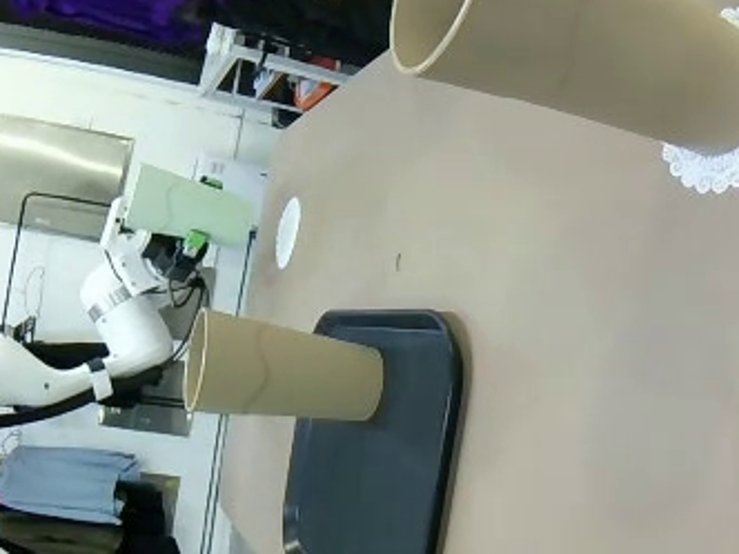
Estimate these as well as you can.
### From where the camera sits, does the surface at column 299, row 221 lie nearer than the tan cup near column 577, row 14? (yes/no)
No.

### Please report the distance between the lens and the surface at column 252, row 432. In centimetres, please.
Around 107.5 cm.

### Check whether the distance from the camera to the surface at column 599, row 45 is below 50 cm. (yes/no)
Yes.

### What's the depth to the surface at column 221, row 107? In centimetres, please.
Around 460.7 cm.

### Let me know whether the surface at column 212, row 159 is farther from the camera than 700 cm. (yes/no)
No.

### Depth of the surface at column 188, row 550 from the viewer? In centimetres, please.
Around 432.6 cm.

